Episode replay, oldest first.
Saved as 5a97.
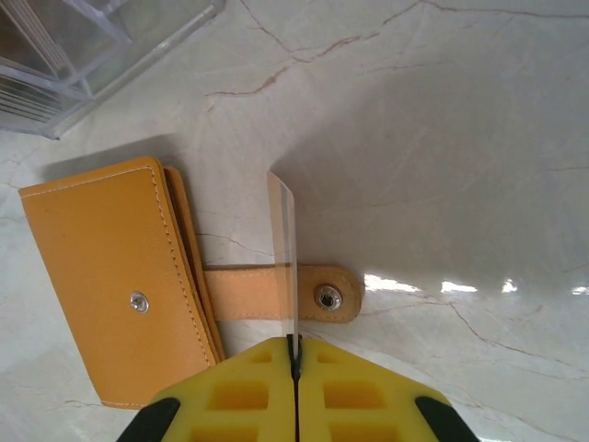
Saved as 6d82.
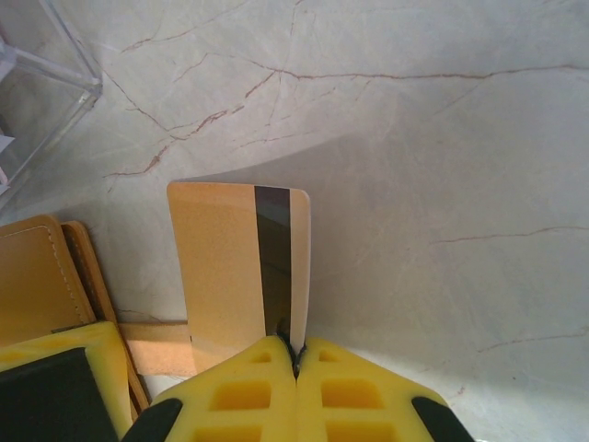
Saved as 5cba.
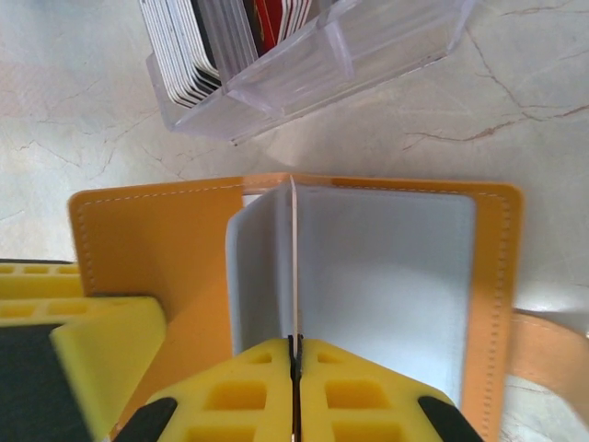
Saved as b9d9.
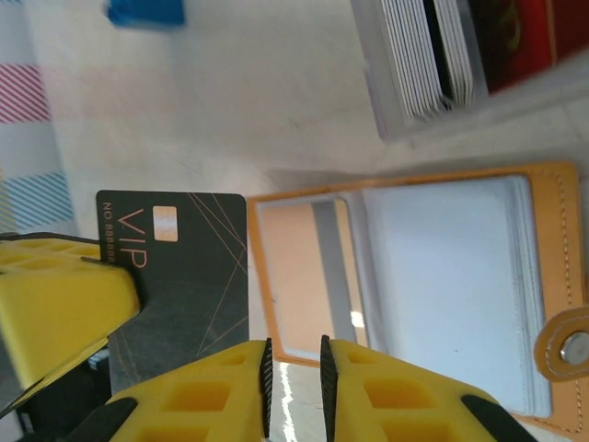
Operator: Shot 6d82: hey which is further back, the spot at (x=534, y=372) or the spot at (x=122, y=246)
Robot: The spot at (x=122, y=246) is further away.
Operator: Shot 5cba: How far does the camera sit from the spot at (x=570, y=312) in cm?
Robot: Depth: 10.4 centimeters.
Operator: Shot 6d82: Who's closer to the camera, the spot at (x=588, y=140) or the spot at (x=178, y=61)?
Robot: Should be the spot at (x=588, y=140).
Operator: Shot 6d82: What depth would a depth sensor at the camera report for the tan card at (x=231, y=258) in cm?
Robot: 10.4 centimeters.
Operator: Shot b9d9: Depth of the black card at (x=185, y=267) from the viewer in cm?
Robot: I'd estimate 11.6 centimeters.
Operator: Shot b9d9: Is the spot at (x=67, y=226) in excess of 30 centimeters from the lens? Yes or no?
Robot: Yes
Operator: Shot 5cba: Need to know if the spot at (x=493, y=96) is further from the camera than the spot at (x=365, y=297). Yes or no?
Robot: No
